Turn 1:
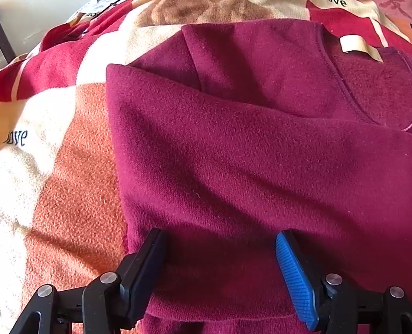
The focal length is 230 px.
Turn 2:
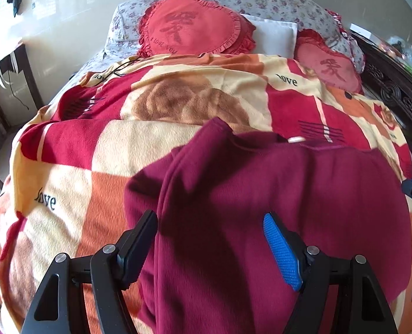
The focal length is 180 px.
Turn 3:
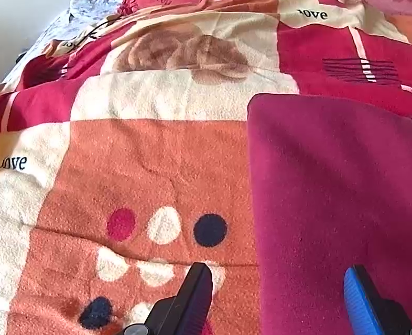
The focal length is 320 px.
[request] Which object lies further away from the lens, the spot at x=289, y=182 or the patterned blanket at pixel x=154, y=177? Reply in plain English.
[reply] In this photo, of the spot at x=289, y=182 and the patterned blanket at pixel x=154, y=177, the more distant one is the patterned blanket at pixel x=154, y=177.
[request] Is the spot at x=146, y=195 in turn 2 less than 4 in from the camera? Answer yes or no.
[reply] no
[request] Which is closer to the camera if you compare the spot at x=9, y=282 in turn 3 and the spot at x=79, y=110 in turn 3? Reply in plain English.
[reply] The spot at x=9, y=282 in turn 3 and the spot at x=79, y=110 in turn 3 differ in depth, and the closer of them is the spot at x=9, y=282 in turn 3.
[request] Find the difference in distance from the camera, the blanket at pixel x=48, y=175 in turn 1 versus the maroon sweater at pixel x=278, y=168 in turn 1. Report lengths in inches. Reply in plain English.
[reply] Seen from the camera, the blanket at pixel x=48, y=175 in turn 1 lies further off than the maroon sweater at pixel x=278, y=168 in turn 1 by about 1.4 in.
